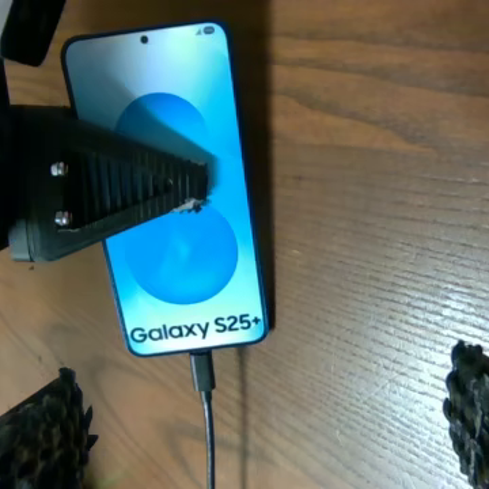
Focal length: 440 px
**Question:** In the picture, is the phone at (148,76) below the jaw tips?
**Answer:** No.

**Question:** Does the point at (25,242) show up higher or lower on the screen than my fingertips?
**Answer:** The point at (25,242) is higher in the image.

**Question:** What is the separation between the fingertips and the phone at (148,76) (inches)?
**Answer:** 6.1 in away.

